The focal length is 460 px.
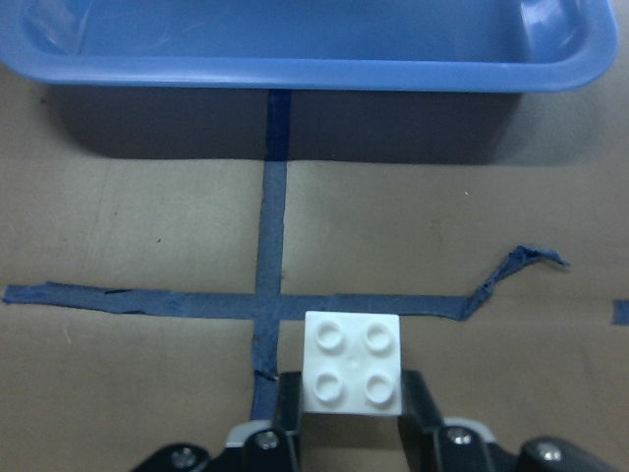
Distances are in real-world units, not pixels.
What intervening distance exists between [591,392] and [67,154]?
23.4 centimetres

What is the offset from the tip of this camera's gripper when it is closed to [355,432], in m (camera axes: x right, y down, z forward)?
(0.002, 0.012, 0.002)

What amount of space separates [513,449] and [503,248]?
10.1 centimetres

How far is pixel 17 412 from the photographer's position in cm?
16.3

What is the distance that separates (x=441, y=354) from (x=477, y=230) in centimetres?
5.4

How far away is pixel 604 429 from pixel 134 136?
0.222 m

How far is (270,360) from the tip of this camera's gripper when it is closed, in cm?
3.3

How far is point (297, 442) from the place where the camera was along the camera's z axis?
11.2 cm

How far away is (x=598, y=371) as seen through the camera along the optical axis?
171 mm

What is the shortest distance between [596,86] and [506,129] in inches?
2.14

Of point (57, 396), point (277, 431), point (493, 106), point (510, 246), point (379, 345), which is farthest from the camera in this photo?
point (493, 106)

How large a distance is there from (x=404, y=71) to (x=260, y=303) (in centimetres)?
10.7

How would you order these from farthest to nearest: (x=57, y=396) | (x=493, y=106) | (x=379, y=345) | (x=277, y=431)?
(x=493, y=106), (x=57, y=396), (x=379, y=345), (x=277, y=431)

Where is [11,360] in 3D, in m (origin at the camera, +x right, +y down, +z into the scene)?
(-0.114, 0.046, 0.169)

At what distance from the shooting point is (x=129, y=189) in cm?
19.6

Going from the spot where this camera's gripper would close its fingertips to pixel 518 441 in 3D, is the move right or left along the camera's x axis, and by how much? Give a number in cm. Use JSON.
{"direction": "right", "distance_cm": 6.0}

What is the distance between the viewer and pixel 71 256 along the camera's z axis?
0.185 metres

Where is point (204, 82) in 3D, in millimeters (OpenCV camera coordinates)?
(-43, -59, 175)

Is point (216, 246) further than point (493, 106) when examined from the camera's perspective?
No

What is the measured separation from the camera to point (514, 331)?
17.6 centimetres

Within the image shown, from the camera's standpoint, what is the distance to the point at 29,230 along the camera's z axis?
18.9 cm

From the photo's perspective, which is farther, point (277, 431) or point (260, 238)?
point (260, 238)

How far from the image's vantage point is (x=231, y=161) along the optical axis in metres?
0.202

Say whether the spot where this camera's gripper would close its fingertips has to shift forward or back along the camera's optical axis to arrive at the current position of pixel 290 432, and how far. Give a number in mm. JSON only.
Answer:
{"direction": "back", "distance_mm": 46}

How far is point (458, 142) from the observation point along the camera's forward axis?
0.207 metres

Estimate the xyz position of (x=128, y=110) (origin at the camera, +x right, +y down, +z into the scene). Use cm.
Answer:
(-8.7, -5.8, 21.1)
